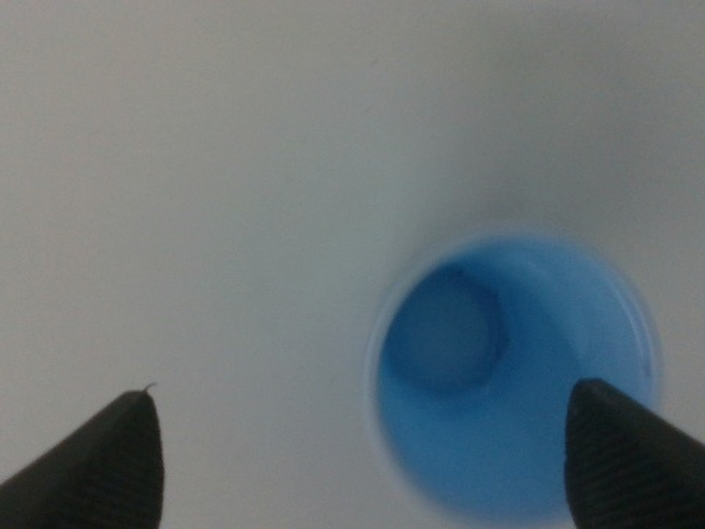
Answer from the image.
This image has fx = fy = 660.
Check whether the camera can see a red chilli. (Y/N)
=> N
